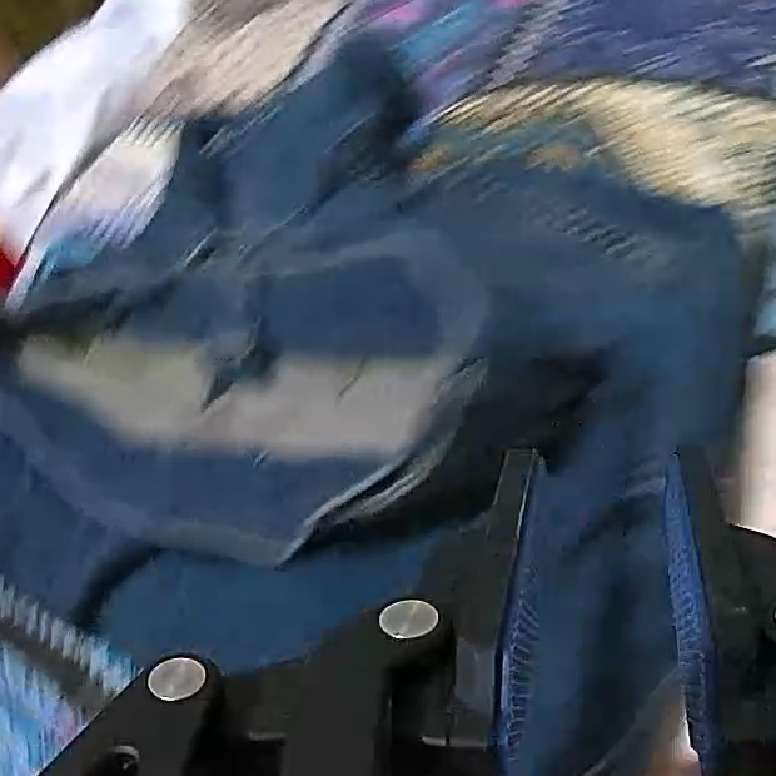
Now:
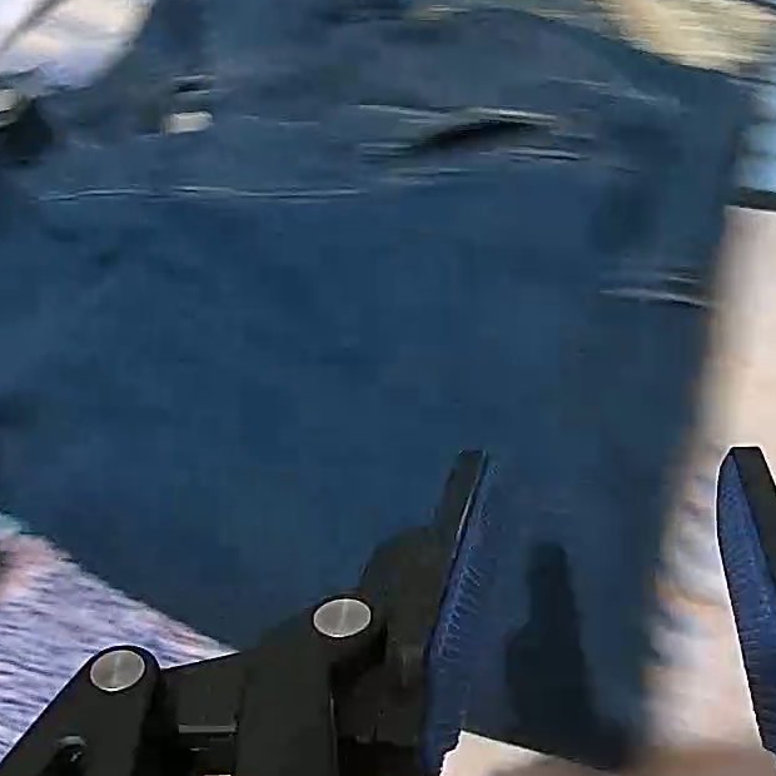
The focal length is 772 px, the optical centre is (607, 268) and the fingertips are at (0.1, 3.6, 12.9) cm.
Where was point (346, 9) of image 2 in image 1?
[349, 168]
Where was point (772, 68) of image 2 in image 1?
out of view
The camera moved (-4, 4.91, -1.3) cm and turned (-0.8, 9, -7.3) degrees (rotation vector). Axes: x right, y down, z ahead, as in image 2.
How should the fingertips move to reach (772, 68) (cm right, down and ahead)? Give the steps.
Same point in image 1: out of view, so can't triangulate
Estimated depth ≈ 28.4 cm
Right of the camera ≈ 6.3 cm
Down from the camera ≈ -7.7 cm
Offset = (right, down, depth) - fingertips = (6.3, -7.7, 28.4) - (0.1, 3.6, 12.9) = (6.2, -11.3, 15.5) cm
Between the fingers? no
